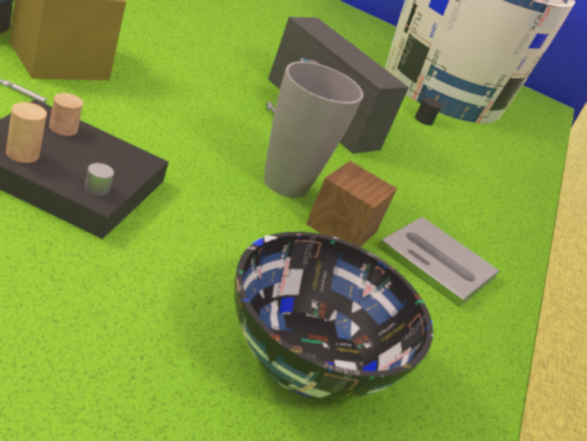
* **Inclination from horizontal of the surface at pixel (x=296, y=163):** 81 degrees
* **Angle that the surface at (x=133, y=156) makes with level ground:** 0 degrees
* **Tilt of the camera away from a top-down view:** 58 degrees
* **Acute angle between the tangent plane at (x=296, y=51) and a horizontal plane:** 90 degrees
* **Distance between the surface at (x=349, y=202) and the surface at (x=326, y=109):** 6.7cm
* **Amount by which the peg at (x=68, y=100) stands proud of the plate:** 2.2cm
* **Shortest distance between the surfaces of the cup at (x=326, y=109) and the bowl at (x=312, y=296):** 10.3cm
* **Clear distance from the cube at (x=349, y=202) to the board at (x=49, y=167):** 10.8cm
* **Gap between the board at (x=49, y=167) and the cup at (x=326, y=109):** 7.9cm
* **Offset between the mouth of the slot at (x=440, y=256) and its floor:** 0.4cm
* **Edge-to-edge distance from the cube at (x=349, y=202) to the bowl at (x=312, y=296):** 6.6cm
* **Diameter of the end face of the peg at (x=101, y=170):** 1.6cm
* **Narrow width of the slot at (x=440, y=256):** 1.4cm
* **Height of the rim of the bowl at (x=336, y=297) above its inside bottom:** 4.3cm
